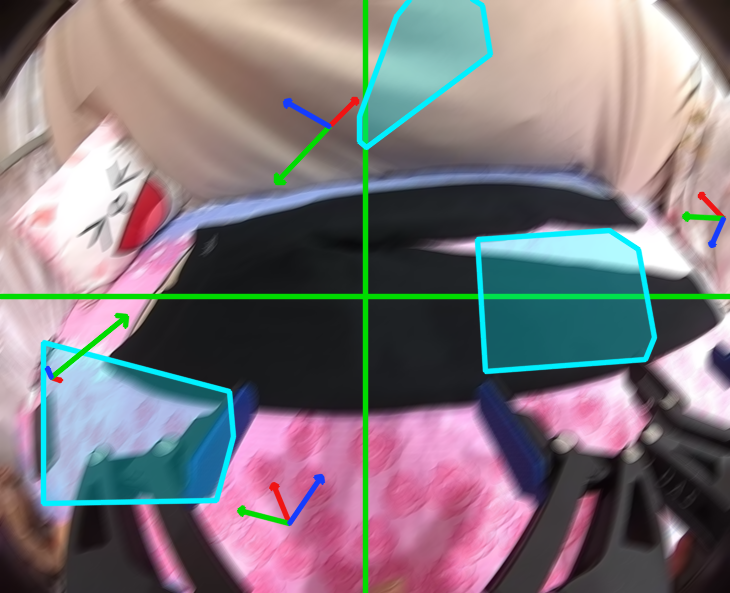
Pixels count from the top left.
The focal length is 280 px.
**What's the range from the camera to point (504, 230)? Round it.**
roughly 0.36 meters

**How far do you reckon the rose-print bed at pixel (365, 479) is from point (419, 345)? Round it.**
roughly 0.13 meters

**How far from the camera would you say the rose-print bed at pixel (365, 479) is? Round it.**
roughly 0.17 meters

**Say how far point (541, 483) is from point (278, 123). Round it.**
roughly 0.53 meters

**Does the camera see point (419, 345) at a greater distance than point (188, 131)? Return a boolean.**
false

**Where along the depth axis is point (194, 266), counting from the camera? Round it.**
roughly 0.40 meters

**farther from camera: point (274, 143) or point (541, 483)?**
point (274, 143)

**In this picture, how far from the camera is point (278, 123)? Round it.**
roughly 0.39 meters

